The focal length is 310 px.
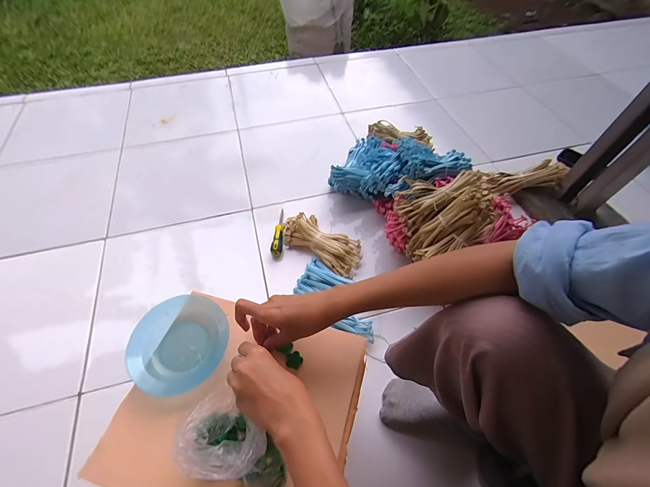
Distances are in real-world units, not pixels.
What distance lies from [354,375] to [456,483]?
1.093 ft

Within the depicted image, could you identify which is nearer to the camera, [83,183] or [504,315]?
[504,315]

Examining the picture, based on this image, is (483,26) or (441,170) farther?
(483,26)

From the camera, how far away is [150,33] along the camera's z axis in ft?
6.456

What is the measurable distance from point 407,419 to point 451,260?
381mm

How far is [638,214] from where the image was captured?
0.978 metres

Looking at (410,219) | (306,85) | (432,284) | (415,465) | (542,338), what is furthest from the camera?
(306,85)

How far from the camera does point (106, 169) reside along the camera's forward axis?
3.332 feet

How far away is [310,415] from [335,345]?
132mm

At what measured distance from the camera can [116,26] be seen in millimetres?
1984

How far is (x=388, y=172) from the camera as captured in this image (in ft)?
2.510

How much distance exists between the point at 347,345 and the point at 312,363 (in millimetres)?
54

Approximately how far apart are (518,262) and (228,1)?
2802 millimetres

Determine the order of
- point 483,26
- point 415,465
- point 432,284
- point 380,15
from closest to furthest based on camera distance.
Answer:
point 432,284, point 415,465, point 380,15, point 483,26

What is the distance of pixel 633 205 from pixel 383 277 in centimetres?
111.5

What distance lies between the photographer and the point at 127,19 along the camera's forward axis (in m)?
2.024

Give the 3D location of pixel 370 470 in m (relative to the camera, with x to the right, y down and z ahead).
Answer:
(0.083, 0.412, 0.557)

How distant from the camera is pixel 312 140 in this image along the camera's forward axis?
41.25 inches

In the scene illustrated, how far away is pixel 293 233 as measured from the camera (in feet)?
2.557

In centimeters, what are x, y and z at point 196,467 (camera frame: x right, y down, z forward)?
(-12.3, 21.5, 29.5)

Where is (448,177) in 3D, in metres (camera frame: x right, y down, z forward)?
(0.295, -0.159, 0.733)

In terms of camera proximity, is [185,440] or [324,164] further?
[324,164]

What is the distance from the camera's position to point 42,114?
1098 mm
